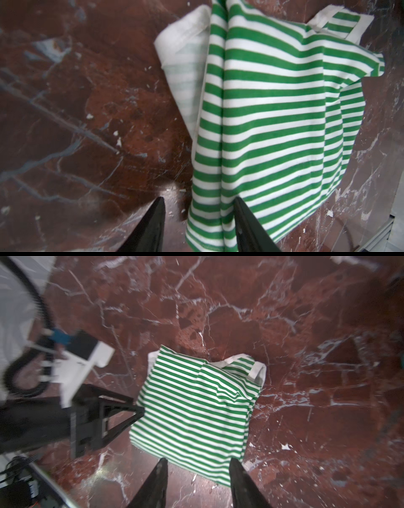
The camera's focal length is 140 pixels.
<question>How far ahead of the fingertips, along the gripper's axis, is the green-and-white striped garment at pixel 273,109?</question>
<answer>0.030 meters</answer>
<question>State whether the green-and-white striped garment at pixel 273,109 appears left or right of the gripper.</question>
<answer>right</answer>
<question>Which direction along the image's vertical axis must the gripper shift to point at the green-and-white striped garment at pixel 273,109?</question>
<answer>up</answer>
